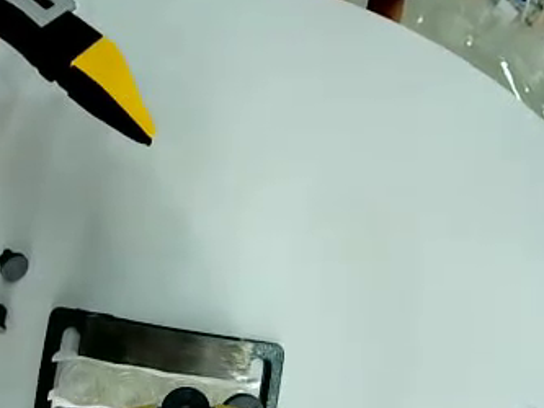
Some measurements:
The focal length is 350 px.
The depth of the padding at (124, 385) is 12.2cm.
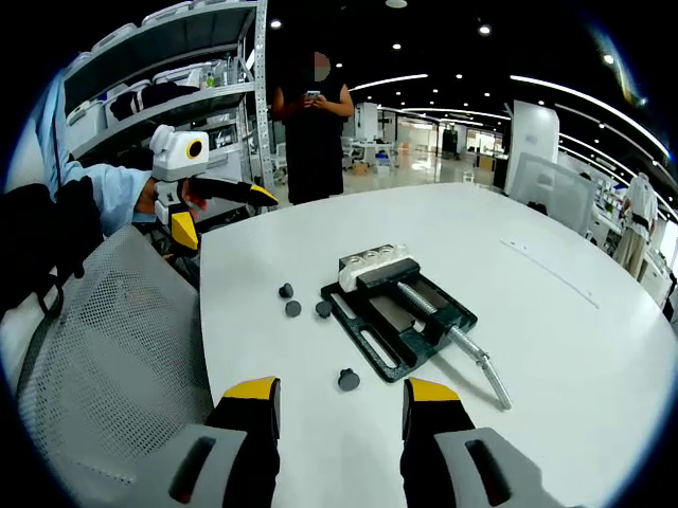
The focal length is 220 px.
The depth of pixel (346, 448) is 12.9cm.
